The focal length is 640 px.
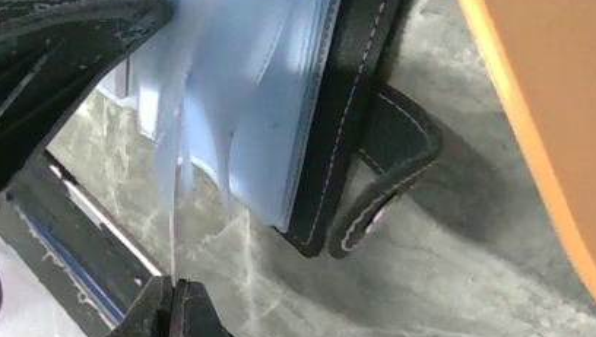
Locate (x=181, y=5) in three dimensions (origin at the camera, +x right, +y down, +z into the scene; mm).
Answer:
(-33, -45, 177)

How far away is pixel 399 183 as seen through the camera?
0.13 metres

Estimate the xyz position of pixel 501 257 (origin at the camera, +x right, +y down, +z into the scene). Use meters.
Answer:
(0.045, 0.020, 0.150)

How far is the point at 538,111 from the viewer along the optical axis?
0.280 ft

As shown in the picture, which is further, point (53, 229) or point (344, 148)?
point (53, 229)

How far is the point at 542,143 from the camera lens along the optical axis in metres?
0.09

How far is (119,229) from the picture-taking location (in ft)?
0.96

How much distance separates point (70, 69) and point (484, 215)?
11.7 centimetres

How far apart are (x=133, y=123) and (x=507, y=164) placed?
149mm

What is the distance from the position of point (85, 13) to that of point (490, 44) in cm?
11.4

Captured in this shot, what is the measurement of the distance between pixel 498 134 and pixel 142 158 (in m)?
0.15

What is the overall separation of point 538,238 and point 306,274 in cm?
8.0

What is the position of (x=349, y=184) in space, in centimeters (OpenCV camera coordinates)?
(1.3, 0.5, 17.3)

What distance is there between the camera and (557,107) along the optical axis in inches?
3.50

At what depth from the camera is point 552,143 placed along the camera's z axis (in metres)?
0.09

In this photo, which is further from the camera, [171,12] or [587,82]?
[171,12]

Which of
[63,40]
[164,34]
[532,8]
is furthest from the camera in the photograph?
[164,34]

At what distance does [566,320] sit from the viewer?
144 mm

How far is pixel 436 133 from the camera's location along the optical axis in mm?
141

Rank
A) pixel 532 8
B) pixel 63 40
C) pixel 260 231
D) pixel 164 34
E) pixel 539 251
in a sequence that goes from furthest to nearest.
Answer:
1. pixel 260 231
2. pixel 164 34
3. pixel 63 40
4. pixel 539 251
5. pixel 532 8

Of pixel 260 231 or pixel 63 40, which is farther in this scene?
pixel 260 231

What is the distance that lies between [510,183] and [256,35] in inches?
2.78

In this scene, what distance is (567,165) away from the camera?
0.09 meters
